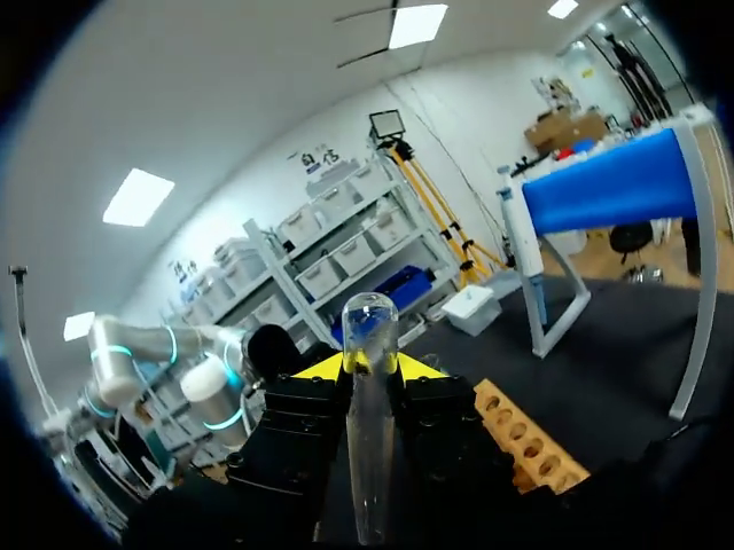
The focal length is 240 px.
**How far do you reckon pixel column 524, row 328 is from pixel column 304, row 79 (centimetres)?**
235.8

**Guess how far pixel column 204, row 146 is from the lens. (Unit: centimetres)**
155.7

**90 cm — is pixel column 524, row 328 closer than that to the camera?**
Yes.

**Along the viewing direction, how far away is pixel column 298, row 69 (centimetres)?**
144.6

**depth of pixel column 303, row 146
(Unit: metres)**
2.265

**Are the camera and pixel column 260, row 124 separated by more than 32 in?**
Yes.

